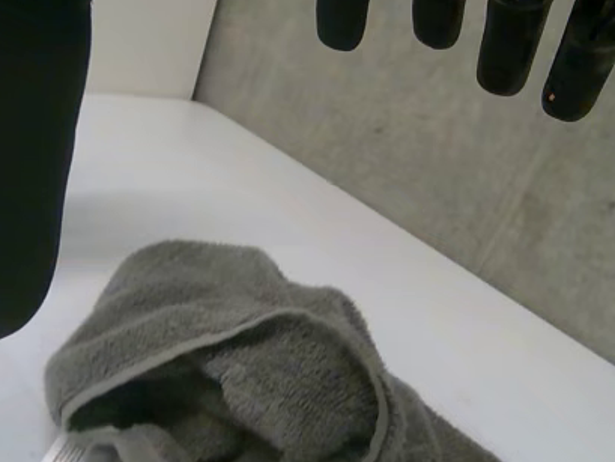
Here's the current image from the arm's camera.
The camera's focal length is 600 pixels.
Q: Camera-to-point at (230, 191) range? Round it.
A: 28 in
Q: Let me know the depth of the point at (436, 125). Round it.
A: 30 in
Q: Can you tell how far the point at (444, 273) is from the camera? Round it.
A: 28 in
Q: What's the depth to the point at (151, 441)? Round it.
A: 11 in
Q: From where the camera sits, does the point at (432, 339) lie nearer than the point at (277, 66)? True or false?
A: True
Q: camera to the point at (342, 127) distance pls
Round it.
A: 33 in
